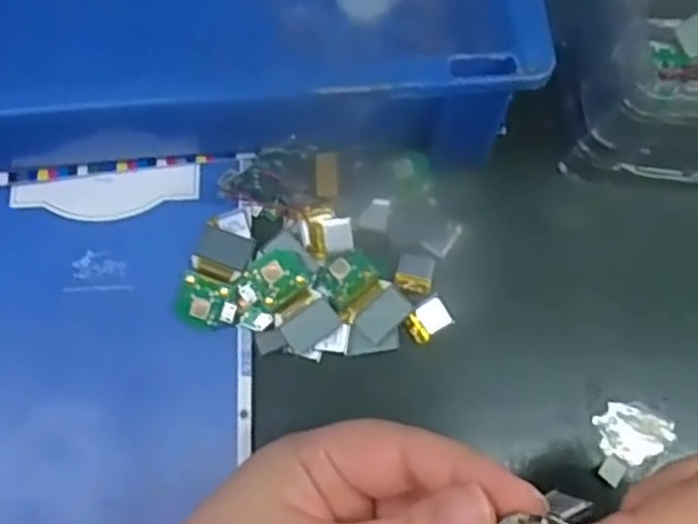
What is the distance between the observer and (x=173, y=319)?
30.2 centimetres

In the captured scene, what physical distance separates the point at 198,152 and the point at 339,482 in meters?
0.156

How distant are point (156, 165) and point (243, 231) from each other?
47 millimetres

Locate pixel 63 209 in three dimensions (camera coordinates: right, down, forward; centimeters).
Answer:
(-11.6, -2.2, 31.9)

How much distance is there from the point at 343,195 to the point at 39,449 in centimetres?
15.1

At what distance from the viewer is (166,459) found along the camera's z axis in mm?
288

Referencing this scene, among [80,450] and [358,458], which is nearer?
[358,458]

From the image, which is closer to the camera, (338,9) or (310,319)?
(310,319)

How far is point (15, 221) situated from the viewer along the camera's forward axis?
1.036 feet

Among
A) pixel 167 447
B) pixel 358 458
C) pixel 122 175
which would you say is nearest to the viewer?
pixel 358 458

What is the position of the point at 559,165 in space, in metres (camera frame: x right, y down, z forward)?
(0.089, -0.040, 0.328)

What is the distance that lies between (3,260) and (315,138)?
0.437ft

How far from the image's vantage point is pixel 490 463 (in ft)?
0.700

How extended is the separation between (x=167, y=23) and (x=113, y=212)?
8.2cm

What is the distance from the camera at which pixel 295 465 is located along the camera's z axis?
233 millimetres

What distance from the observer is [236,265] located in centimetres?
30.2

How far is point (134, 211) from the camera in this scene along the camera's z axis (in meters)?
0.319

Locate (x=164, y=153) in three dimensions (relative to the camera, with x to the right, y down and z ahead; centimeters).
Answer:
(-7.6, -4.5, 32.4)

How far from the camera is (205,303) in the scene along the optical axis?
11.77 inches

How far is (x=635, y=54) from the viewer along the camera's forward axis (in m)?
0.285

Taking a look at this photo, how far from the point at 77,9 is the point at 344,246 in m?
0.148

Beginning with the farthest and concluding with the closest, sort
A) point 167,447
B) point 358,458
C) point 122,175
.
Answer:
1. point 122,175
2. point 167,447
3. point 358,458

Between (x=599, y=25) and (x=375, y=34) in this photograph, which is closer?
(x=599, y=25)
